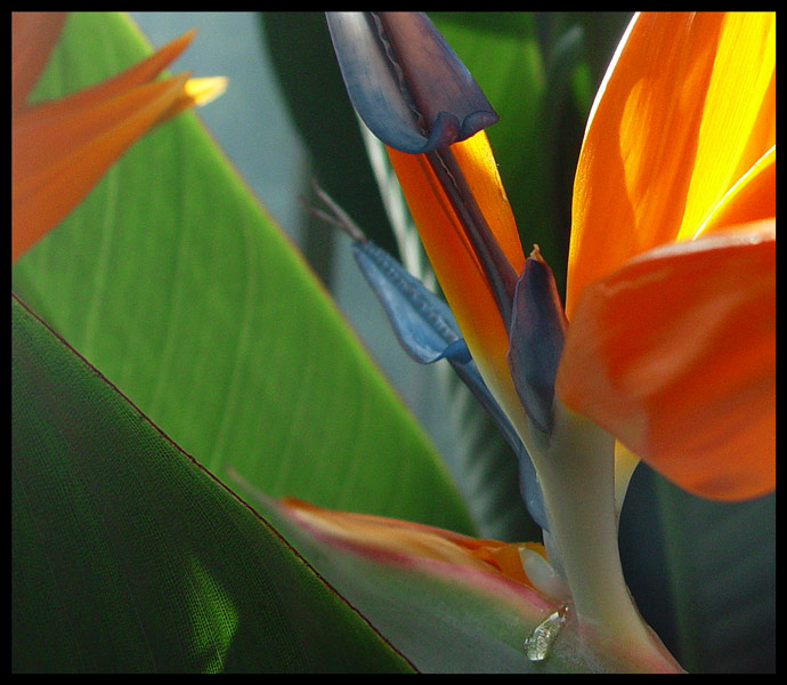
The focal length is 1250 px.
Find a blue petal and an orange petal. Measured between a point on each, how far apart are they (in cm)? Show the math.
Blue petal: pixel (439, 343), depth ~ 30.1 cm
Orange petal: pixel (670, 134), depth ~ 27.6 cm
Difference in the image plane ~ 6.8 cm
Depth difference = 30.1 - 27.6 = 2.5 cm
Straight-line distance = sqrt(difference in the image plane**2 + depth difference**2) = sqrt(6.8**2 + 2.5**2) = 7.2 cm
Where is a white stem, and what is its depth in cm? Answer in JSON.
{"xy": [587, 525], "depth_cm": 26.8}
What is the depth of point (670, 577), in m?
0.37
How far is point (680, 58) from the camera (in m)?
0.27
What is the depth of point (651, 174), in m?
0.28
